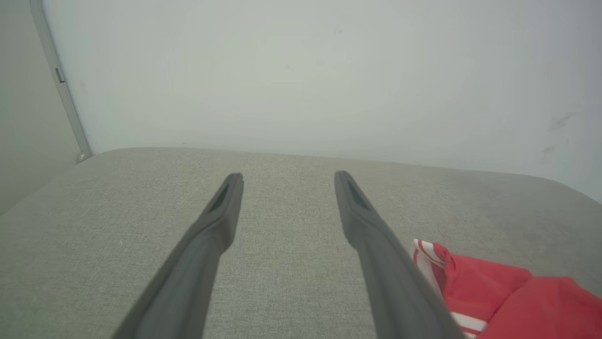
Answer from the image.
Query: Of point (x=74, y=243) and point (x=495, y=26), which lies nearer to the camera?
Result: point (x=74, y=243)
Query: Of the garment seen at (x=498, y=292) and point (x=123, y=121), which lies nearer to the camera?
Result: the garment seen at (x=498, y=292)
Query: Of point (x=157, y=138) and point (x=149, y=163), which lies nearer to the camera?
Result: point (x=149, y=163)
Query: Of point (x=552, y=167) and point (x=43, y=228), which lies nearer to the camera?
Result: point (x=43, y=228)
